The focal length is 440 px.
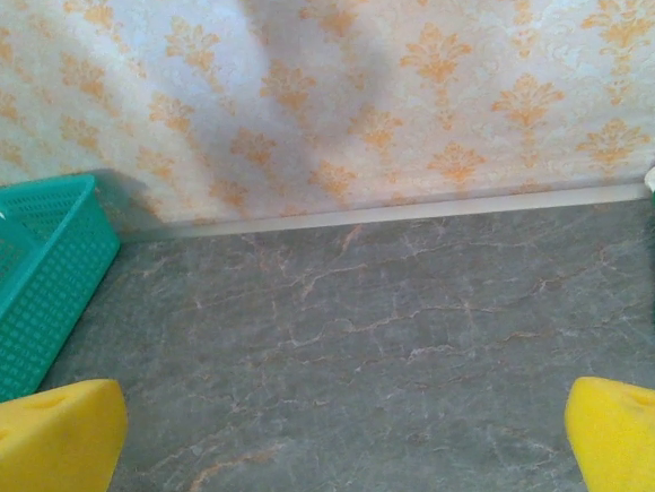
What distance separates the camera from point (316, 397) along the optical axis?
394mm

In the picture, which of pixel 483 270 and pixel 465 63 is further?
pixel 483 270

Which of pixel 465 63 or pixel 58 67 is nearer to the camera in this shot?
pixel 465 63

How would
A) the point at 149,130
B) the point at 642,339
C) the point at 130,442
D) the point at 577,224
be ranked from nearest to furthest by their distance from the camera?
the point at 642,339 → the point at 577,224 → the point at 130,442 → the point at 149,130

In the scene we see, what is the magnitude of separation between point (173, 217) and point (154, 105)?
0.198 meters

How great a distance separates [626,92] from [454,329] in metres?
0.247

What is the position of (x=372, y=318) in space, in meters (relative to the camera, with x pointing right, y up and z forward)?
(0.043, -0.069, 0.422)

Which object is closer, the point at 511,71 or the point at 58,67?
the point at 511,71

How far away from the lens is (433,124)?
0.421 m

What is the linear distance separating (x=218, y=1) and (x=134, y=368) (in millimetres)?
382

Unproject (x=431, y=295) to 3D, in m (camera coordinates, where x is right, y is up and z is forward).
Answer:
(0.098, -0.046, 0.412)

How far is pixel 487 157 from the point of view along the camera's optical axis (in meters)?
0.438

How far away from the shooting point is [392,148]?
0.455 m

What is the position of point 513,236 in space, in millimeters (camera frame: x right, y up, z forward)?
(179, 9, 417)

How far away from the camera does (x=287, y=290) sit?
0.482 metres

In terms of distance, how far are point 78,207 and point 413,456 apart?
471 mm

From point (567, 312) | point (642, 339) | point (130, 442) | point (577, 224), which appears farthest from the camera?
point (130, 442)

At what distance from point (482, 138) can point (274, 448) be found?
34.1 cm

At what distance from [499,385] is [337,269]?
7.83 inches

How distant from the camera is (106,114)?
50.3 centimetres

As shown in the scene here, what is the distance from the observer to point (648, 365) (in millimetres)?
312

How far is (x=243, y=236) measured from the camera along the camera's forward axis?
1.837ft

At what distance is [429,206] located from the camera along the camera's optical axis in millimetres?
479
